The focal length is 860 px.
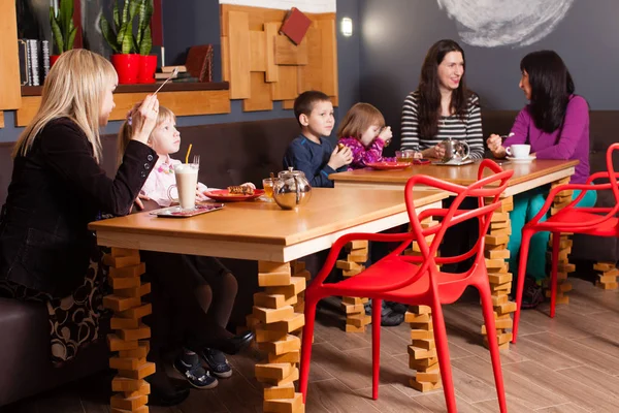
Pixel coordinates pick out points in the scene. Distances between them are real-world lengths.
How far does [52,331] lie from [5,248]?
0.29 meters

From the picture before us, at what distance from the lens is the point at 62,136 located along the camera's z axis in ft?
8.20

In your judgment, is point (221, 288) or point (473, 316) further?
point (473, 316)

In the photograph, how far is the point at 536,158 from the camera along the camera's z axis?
4.00 meters

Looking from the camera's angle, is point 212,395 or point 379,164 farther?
point 379,164

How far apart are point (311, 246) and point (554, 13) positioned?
296cm

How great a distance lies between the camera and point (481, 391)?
2.84 metres

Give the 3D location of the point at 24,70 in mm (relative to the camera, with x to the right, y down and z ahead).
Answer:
(-1194, -568, 3598)

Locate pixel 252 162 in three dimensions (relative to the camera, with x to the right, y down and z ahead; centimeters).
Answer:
(-27, -21, 410)

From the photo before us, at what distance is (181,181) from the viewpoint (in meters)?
2.54

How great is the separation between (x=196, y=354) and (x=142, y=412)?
0.38 metres

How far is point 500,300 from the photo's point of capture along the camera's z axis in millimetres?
3301

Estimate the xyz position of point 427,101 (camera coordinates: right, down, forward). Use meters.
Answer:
(0.58, -0.51, 4.22)

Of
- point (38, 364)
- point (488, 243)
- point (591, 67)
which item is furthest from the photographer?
point (591, 67)

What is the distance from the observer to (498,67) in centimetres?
487

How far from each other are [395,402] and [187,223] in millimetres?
950

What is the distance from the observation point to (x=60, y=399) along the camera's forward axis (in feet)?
9.58

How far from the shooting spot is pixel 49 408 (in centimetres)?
285

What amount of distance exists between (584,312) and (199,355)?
1.75 meters

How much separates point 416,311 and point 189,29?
2332 millimetres

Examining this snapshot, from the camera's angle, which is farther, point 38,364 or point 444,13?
point 444,13

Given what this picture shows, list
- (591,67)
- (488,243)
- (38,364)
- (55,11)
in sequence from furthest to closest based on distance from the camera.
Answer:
1. (591,67)
2. (55,11)
3. (488,243)
4. (38,364)

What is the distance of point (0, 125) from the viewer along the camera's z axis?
3420 millimetres
